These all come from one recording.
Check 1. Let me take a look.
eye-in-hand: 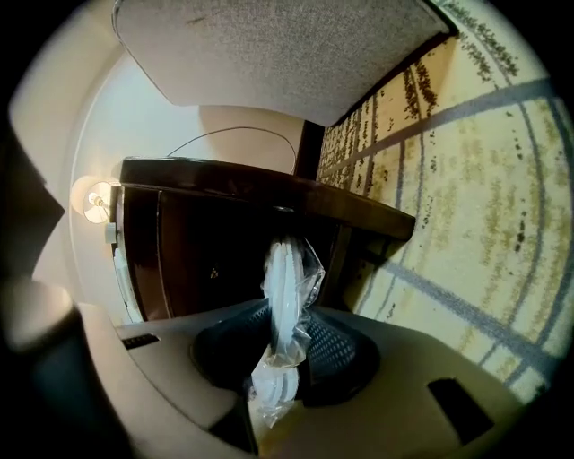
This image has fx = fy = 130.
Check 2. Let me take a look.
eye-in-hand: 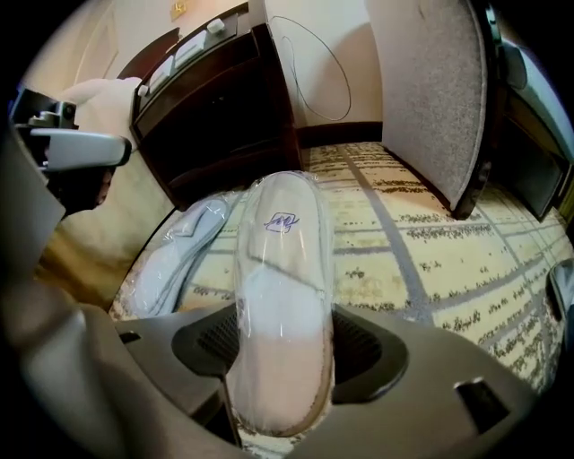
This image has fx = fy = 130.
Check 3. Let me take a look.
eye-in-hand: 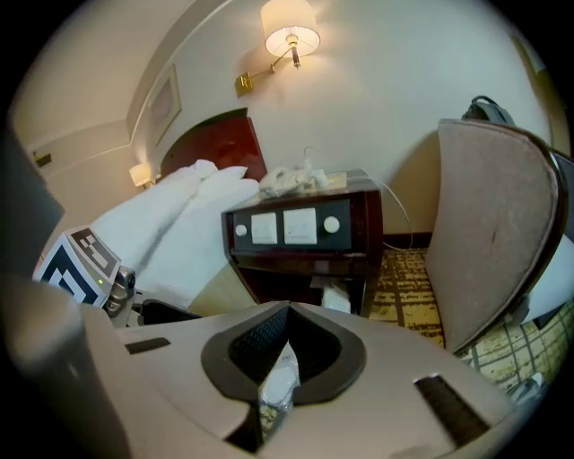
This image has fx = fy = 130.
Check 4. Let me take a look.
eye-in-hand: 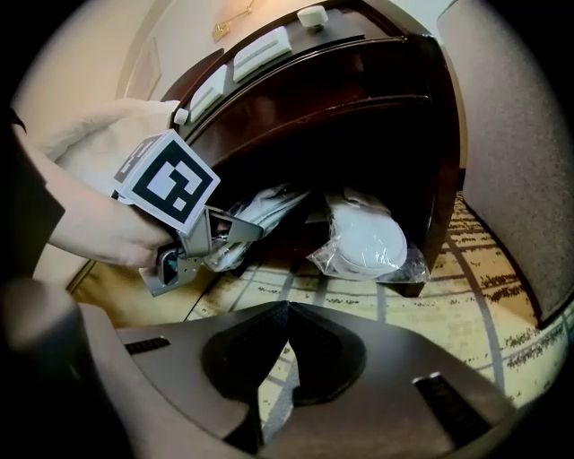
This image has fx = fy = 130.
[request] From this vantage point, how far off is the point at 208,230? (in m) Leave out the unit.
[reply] 0.124
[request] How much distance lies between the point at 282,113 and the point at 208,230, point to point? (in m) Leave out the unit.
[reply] 0.152
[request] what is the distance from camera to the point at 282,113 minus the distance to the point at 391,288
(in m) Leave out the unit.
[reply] -0.100
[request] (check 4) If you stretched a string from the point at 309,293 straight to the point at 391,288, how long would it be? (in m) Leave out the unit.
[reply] 0.175
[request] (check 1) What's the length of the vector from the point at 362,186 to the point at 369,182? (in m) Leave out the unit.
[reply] 0.021
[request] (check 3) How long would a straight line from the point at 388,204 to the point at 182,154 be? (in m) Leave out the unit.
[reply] 1.702
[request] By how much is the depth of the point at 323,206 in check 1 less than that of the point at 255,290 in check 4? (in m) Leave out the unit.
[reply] 0.224
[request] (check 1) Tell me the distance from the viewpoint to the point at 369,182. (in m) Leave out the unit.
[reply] 0.248
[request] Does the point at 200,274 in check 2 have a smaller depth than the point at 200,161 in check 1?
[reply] no
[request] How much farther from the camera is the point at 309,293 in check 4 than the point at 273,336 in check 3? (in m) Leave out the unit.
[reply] 0.207
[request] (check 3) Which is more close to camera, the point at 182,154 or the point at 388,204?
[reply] point at 388,204
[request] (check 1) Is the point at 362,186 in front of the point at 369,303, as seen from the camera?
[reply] no
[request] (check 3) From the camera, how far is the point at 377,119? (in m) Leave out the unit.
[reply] 0.456
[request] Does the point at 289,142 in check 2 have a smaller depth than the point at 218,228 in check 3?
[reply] yes
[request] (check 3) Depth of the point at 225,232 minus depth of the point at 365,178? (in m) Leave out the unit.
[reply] 0.118
